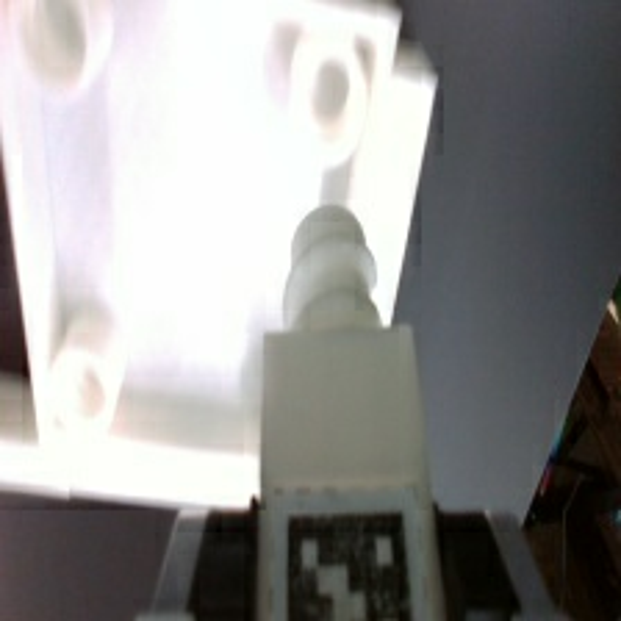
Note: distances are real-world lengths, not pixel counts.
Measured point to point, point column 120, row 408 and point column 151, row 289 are 5.0 cm apart.
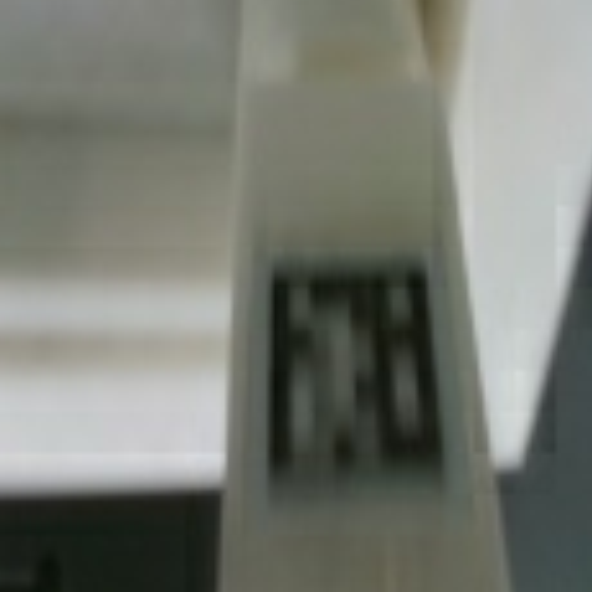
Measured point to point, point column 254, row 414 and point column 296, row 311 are 1.0 cm apart.
